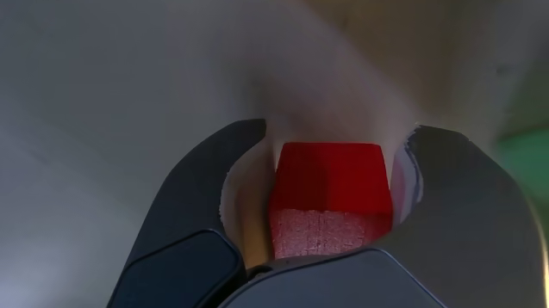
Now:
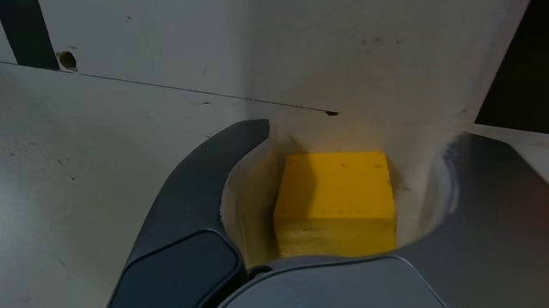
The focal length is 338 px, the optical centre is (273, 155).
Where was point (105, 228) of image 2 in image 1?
[85, 93]
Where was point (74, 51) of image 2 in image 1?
out of view
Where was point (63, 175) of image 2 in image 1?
[18, 24]
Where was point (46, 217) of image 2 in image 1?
[23, 101]
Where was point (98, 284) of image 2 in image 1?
[102, 188]
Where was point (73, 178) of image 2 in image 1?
[30, 23]
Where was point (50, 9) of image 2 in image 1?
out of view
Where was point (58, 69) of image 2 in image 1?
out of view
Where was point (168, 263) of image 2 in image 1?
on the gripper
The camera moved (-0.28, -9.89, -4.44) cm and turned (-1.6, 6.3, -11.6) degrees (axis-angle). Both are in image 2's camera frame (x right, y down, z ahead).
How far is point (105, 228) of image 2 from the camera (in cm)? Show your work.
Match in image 1: (85, 93)
Lens distortion: small
With the camera's turn undone = (85, 93) rotated by (1.6, -6.3, 11.6) degrees = (51, 35)
Parallax in y = 35 - 228 = -193 px
Pixels from centre = 35 - 155 = -120 px
Depth = (focal length * move down - pixels from centre * move ahead) / parallax = (338 * (-9.89) - (-120) * (-4.44)) / (-193) = (-3342.82 - 532.8) / (-193) = -3875.62 / (-193) = 20.1 cm
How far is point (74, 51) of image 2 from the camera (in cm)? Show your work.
Match in image 1: out of view, so can't triangulate
Depth: about 13.9 cm
